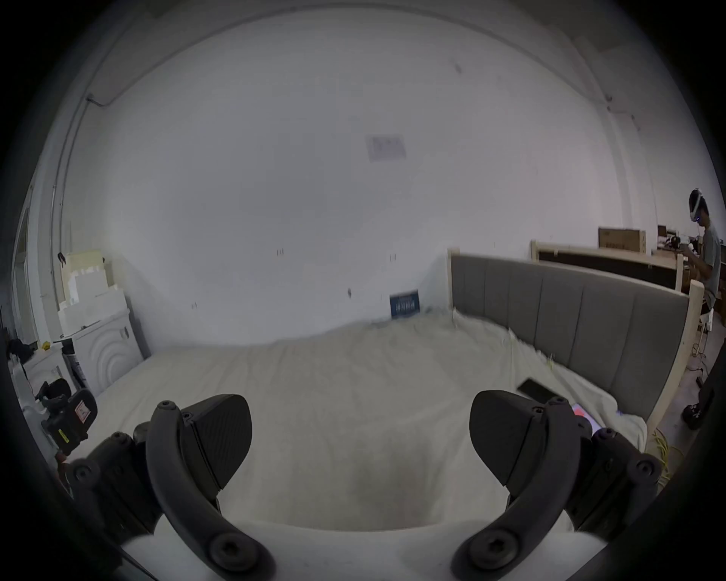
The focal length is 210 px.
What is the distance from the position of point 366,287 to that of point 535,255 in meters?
1.355

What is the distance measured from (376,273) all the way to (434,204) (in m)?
0.550

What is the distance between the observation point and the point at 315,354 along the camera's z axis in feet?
2.938

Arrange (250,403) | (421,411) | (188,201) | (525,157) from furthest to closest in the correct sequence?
1. (525,157)
2. (188,201)
3. (250,403)
4. (421,411)

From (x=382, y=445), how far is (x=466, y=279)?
86.0 centimetres

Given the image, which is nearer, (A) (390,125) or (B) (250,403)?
(B) (250,403)

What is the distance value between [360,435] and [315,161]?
124.2 centimetres

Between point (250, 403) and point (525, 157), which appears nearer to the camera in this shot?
point (250, 403)

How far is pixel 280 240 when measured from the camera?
3.580ft

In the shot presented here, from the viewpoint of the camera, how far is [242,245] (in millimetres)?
1062

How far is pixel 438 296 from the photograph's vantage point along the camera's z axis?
1.285m

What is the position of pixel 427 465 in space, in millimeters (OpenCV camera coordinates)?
(130, 355, 332)

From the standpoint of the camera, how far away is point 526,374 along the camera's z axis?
0.486 m

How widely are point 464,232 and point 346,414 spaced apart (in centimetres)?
121.6

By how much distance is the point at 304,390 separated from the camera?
63.9 cm

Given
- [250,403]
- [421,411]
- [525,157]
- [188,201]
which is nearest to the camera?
[421,411]

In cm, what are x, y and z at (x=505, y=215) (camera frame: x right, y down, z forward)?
(101.5, -53.7, 125.6)

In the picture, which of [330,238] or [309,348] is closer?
[309,348]

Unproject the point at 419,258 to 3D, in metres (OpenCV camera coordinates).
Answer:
(0.331, -0.193, 1.223)

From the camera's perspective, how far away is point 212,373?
2.493 ft

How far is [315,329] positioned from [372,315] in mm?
337

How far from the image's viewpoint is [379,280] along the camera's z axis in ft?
3.980

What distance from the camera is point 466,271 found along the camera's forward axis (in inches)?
38.82
